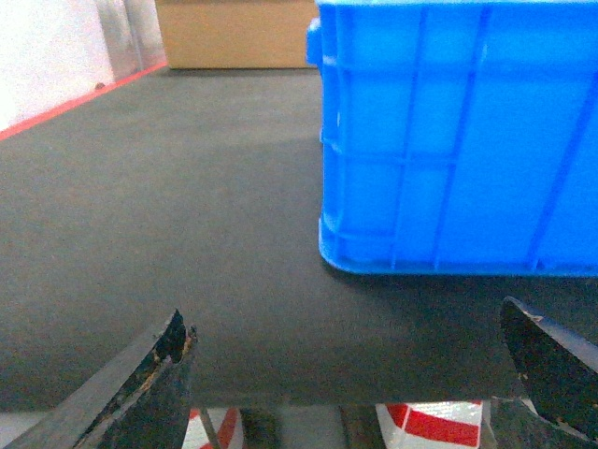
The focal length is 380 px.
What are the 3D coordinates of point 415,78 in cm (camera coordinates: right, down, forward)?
(5.1, -7.4, 17.9)

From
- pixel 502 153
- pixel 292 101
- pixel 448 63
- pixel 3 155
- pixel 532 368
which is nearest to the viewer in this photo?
pixel 532 368

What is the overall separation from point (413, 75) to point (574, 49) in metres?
0.070

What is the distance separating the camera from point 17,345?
236mm

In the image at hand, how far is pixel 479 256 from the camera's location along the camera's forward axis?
0.806 ft

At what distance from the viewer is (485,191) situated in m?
0.212

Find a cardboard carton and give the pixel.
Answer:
(233, 33)

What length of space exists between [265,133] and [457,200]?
1.440ft

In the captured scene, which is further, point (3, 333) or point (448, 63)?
point (3, 333)

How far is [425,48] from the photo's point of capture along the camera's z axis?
0.563 feet

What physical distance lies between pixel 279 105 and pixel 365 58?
0.623 m

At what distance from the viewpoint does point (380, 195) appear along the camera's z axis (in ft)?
0.729

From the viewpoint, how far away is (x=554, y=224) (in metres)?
0.227

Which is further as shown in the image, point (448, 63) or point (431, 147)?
point (431, 147)

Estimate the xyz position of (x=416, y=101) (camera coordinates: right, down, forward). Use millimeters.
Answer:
(53, -65, 185)

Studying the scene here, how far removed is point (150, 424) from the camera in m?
0.074

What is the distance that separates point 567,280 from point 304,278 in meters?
0.177

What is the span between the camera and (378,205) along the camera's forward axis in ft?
0.742
